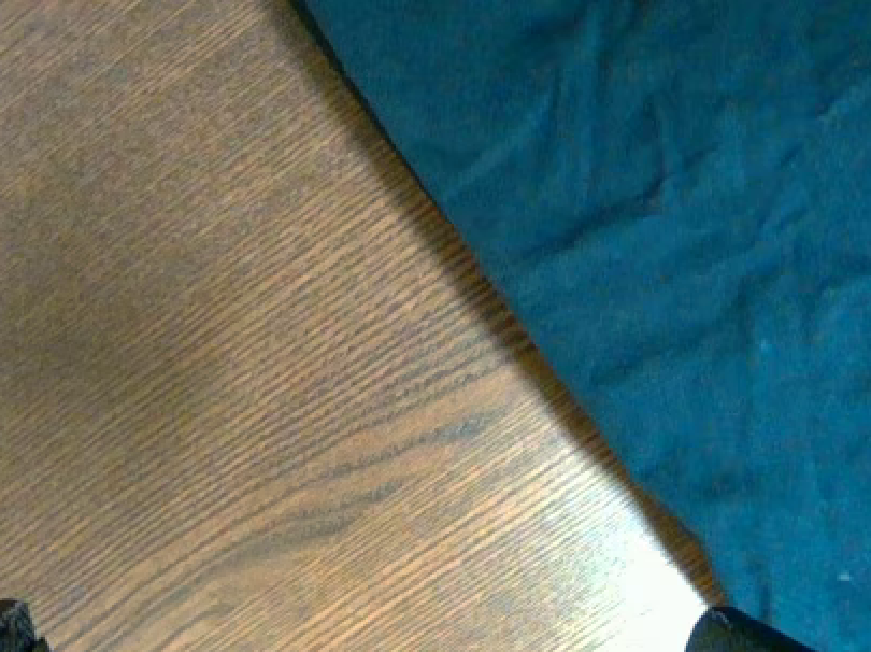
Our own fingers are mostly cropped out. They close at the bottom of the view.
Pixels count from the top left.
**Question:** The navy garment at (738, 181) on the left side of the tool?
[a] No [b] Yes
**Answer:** a

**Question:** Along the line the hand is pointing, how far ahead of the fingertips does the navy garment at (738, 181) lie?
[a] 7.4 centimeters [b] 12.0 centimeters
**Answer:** b

